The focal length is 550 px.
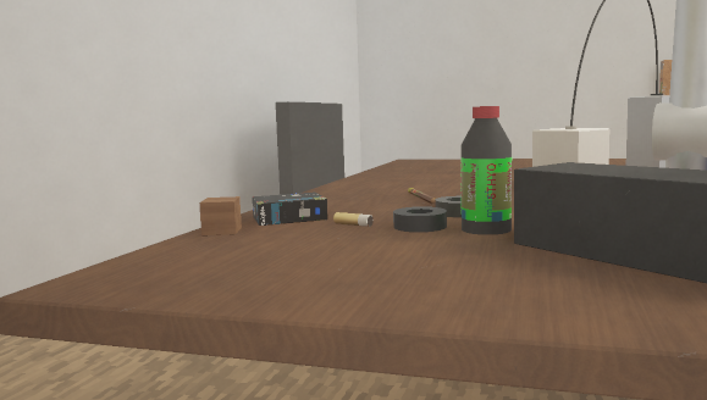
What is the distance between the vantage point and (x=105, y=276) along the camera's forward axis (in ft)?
1.641

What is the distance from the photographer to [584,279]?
16.89 inches

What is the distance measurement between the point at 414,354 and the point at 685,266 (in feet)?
0.781

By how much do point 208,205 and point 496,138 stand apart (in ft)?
1.102

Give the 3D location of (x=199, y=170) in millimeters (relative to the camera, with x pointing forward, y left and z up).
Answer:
(2873, 784, 155)

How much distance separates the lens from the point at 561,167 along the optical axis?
0.541 meters

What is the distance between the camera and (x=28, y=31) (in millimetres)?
2207

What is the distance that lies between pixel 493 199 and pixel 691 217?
214 mm

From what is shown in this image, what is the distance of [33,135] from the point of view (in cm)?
225.1

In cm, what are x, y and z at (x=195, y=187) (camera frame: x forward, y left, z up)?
(286.4, 79.9, 6.7)

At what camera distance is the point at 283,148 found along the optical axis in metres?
2.665

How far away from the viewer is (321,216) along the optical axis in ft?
2.363

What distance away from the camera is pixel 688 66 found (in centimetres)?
69.1

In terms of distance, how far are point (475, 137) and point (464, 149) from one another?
19 mm
